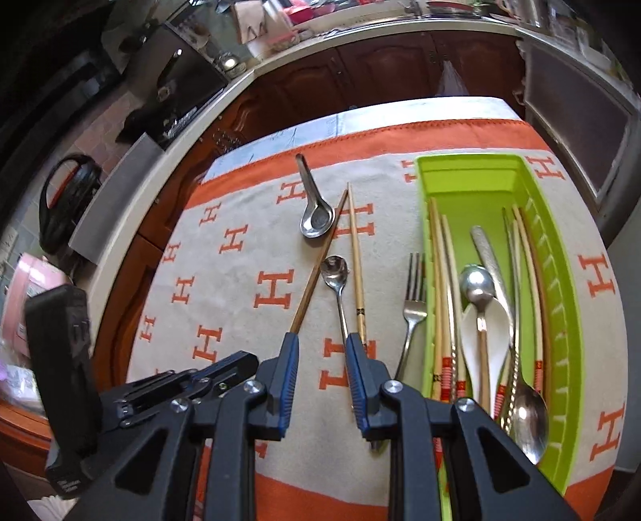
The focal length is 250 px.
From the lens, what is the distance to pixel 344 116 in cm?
39.1

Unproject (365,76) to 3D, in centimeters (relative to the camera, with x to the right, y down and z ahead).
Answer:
(16.9, -77.3, 70.4)

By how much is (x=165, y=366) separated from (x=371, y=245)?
31.6cm

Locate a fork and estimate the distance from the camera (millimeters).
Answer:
(414, 308), 192 millimeters

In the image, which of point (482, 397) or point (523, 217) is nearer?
point (482, 397)

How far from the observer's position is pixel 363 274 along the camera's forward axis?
0.742 ft

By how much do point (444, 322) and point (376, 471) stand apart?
0.128 metres

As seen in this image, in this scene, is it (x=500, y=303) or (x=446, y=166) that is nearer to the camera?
(x=500, y=303)

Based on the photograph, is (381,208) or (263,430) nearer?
(263,430)

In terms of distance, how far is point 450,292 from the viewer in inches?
6.92

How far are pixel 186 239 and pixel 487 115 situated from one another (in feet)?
1.856

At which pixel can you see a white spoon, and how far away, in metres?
(495, 335), 0.142 metres

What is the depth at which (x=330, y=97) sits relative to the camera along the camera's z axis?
816 mm

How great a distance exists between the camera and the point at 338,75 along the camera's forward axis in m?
0.720

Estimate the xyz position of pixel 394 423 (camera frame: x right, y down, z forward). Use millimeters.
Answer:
(23, 47, 67)

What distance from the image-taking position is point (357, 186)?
28.1 centimetres

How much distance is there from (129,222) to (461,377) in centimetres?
59.8

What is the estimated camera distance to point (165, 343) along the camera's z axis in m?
0.298

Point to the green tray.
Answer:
[561,304]

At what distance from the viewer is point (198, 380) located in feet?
0.455
